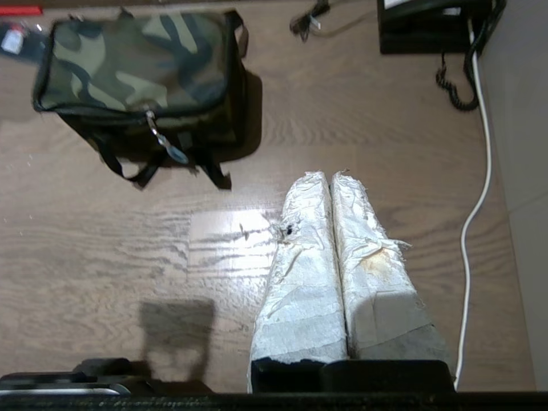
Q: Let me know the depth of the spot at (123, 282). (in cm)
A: 69.0 cm.
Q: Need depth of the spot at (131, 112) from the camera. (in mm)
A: 589 mm.
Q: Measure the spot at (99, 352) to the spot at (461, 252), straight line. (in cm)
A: 66.8 cm.
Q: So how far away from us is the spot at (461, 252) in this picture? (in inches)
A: 25.2 in.
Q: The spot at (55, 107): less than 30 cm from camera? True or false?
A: False.
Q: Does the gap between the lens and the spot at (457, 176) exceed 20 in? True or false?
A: True.
